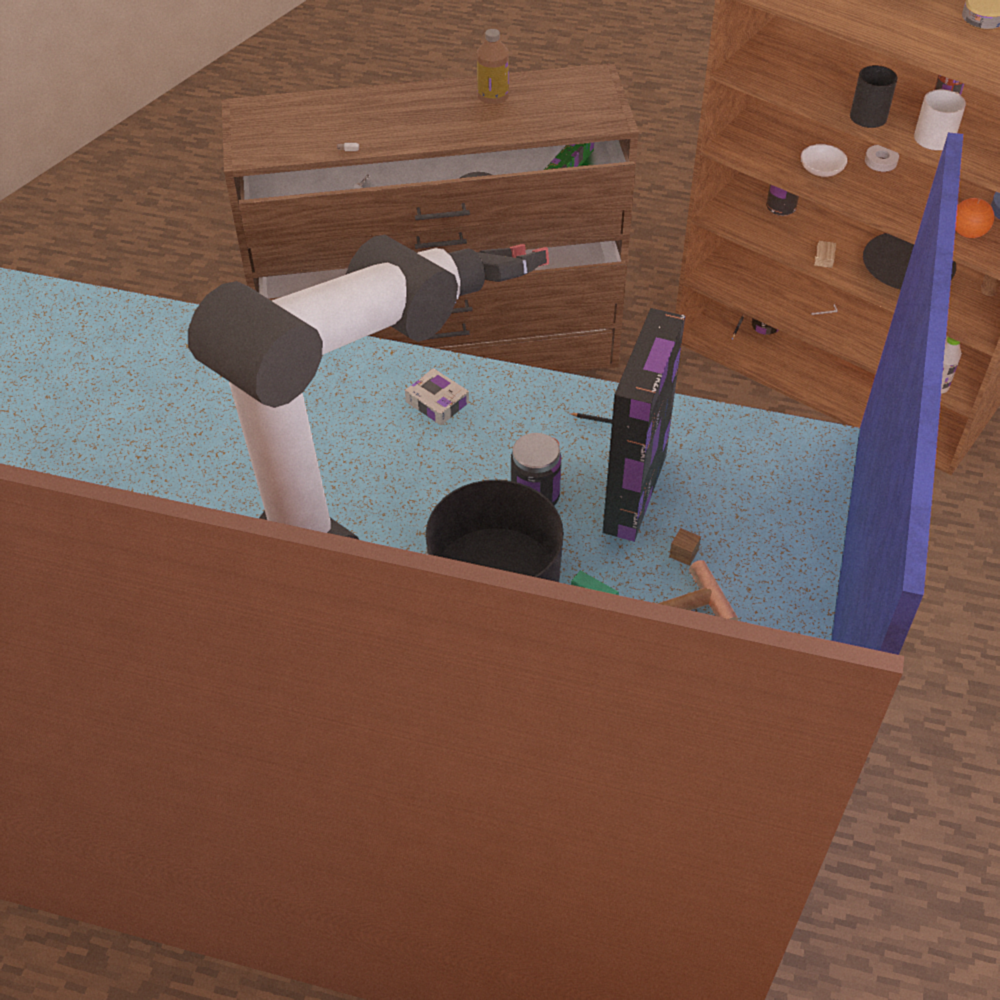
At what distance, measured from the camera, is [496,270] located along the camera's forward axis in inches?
73.63

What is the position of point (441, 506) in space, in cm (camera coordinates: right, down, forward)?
(-8.6, 1.0, 198.8)

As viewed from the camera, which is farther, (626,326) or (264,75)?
(264,75)

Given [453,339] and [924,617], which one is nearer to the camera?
[924,617]

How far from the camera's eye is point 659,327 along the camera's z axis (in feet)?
6.334

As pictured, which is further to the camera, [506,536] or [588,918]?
[506,536]

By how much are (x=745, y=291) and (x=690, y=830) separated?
1.996 metres

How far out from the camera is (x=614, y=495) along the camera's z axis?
2.009 m

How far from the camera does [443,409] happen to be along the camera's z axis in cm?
221.5

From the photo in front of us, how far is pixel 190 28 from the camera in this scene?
13.903ft

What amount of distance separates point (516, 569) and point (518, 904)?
488mm

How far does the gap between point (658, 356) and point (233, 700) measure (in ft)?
2.449

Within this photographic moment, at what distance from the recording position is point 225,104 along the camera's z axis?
3002 millimetres

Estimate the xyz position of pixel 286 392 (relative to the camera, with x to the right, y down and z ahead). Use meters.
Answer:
(-0.248, -0.125, 1.562)

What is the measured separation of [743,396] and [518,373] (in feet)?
4.127

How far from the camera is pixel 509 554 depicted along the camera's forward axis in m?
2.058

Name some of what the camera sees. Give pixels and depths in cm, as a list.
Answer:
- box (437, 396): 223.4 cm
- jar (538, 464): 203.1 cm

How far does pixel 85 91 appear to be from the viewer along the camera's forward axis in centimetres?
400.9
